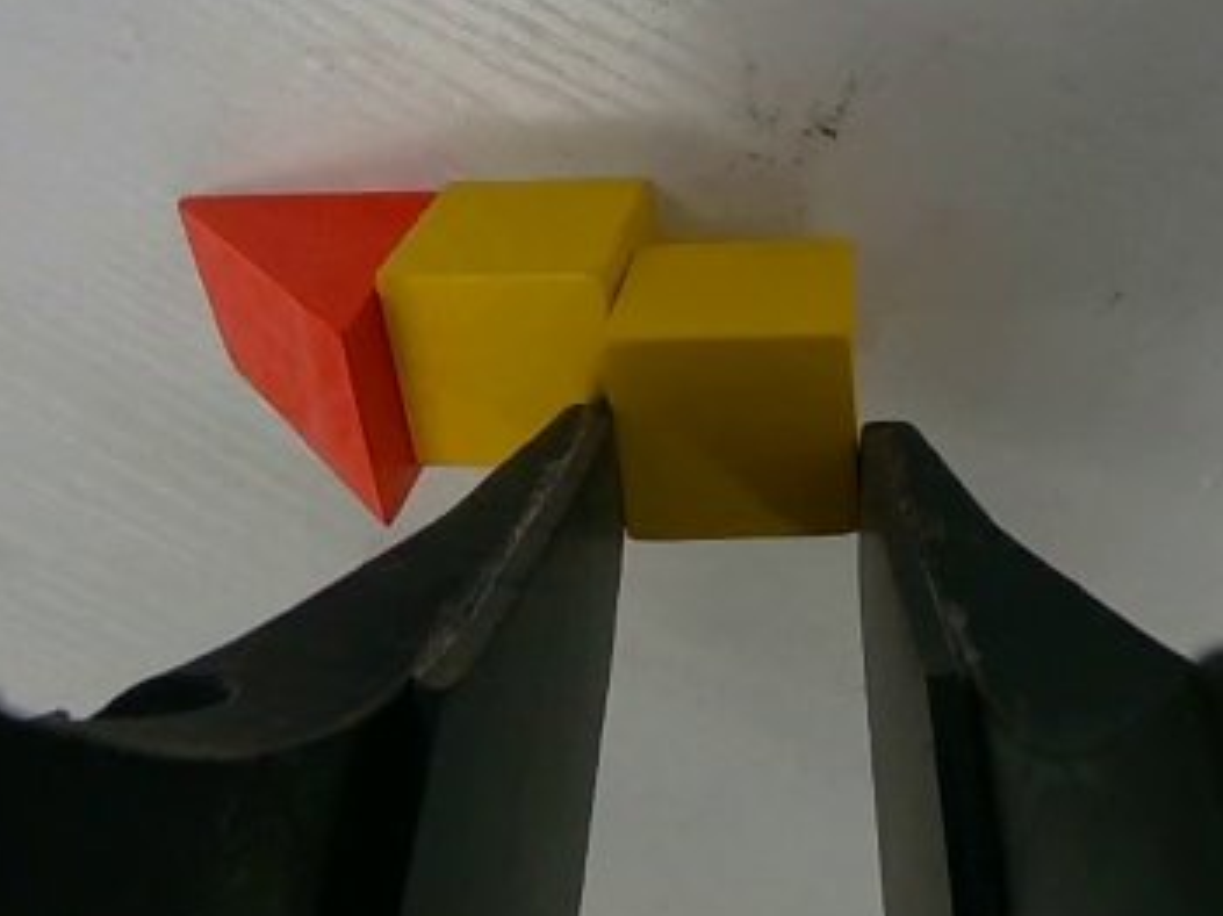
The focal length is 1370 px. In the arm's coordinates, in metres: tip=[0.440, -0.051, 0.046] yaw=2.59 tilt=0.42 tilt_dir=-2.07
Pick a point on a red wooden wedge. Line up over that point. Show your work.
Red wooden wedge: at (294, 322)
Going straight down, the gripper lands at: (744, 441)
Error right in the picture ≈ -0.050 m
Error up in the picture ≈ 0.012 m
Picture right, in the arm's axes = (cos(yaw), sin(yaw)) = (cos(2.59), sin(2.59)) = (-0.852, 0.524)
Picture up, in the arm's axes = (-sin(yaw), cos(yaw)) = (-0.524, -0.852)
Move = error right × picture right + error up × picture up = -0.050 × (-0.852, 0.524) + 0.012 × (-0.524, -0.852) = (0.036, -0.036) m
Goal = tip + move = (0.440, -0.051) + (0.036, -0.036) = (0.476, -0.087) m
Length of the move = √(0.036² + (-0.036)²) = 0.051 m
Already lined up (within 0.02 m)? 0.051 ≥ 0.02, so no
